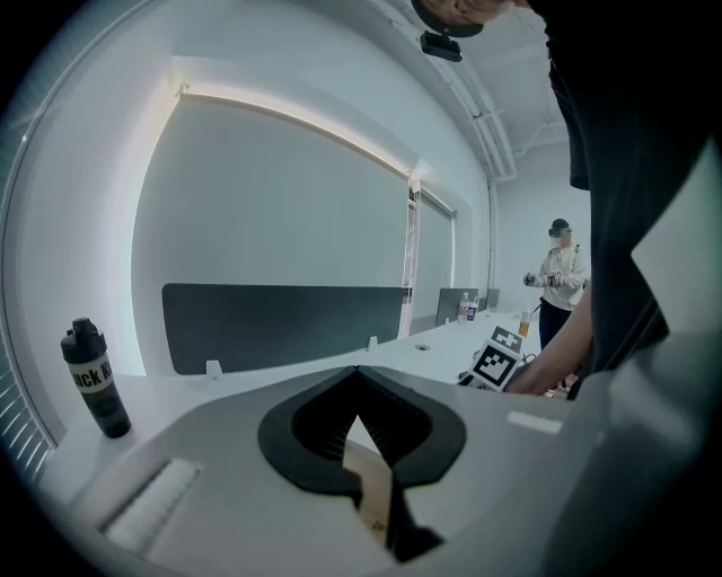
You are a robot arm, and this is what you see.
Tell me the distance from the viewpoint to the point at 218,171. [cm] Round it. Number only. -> 42
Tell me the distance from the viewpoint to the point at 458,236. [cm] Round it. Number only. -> 151
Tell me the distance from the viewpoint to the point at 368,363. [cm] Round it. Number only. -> 55
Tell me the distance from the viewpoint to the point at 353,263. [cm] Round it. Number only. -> 80
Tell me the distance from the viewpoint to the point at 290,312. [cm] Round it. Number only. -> 46
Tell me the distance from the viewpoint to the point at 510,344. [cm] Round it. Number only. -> 21
